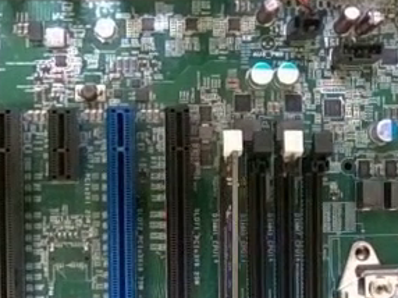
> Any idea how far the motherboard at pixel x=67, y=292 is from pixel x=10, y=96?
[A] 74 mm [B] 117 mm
A
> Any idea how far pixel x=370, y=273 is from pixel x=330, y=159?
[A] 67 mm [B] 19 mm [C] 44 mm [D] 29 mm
C
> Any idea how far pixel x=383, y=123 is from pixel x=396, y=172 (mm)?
21 mm
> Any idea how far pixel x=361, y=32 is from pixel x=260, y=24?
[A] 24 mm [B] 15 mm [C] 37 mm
C
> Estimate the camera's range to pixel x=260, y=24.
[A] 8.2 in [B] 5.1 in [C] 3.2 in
A
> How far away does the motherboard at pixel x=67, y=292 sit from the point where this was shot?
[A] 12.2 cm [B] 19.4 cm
B
